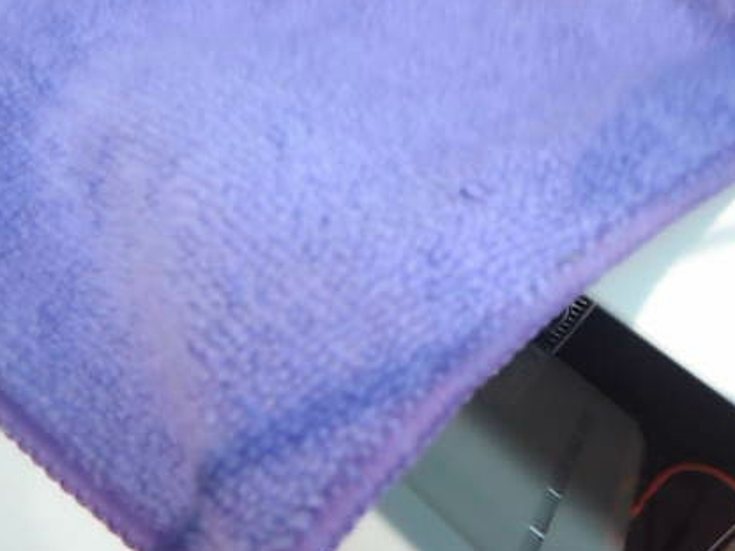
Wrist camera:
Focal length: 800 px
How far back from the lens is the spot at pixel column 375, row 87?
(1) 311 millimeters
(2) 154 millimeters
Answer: (2) 154 millimeters
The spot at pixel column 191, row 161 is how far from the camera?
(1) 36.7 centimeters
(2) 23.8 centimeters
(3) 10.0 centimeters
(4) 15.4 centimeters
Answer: (4) 15.4 centimeters
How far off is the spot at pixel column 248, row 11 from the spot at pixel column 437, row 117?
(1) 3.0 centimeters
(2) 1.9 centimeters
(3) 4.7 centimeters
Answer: (3) 4.7 centimeters
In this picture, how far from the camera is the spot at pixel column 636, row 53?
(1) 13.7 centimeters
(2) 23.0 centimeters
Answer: (1) 13.7 centimeters
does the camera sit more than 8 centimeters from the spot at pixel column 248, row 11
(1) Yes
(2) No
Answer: (1) Yes
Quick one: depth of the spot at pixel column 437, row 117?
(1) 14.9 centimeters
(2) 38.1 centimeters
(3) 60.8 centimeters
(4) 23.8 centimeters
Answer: (1) 14.9 centimeters
